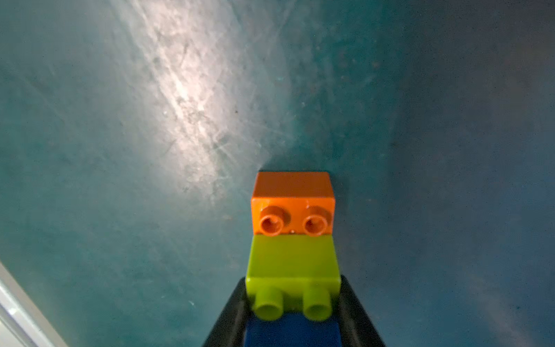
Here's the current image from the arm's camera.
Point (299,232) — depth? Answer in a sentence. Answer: The distance from the camera to point (299,232) comes out to 89 mm.
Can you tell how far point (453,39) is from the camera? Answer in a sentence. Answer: The depth of point (453,39) is 79 mm.
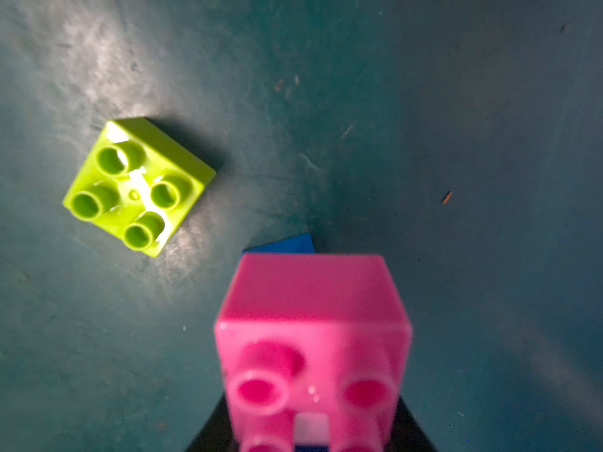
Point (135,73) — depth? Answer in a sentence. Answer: The distance from the camera to point (135,73) comes out to 86 mm.
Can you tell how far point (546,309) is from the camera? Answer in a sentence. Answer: The depth of point (546,309) is 150 mm.
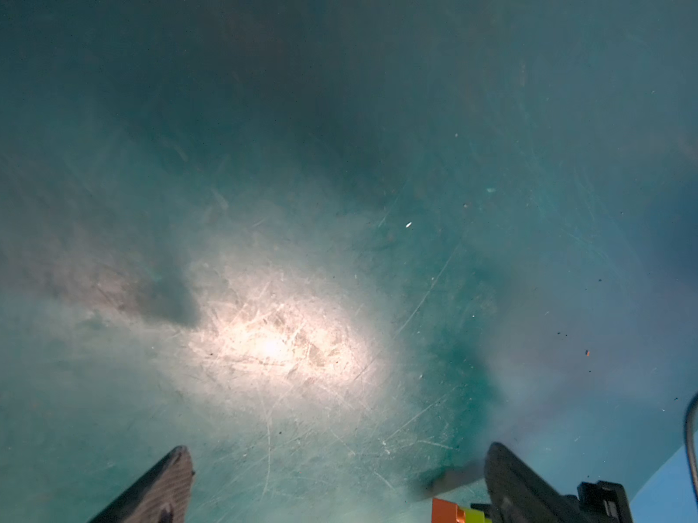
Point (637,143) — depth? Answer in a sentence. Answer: The distance from the camera to point (637,143) comes out to 167 mm.
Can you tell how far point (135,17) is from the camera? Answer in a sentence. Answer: The depth of point (135,17) is 78 mm.
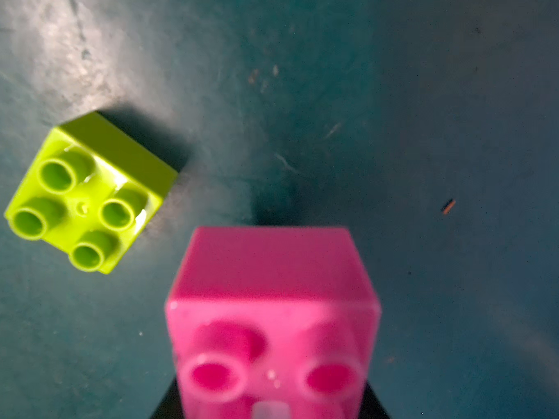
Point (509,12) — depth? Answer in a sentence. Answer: The distance from the camera to point (509,12) comes out to 85 mm.
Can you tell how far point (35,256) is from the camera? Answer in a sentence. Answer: The depth of point (35,256) is 98 mm.
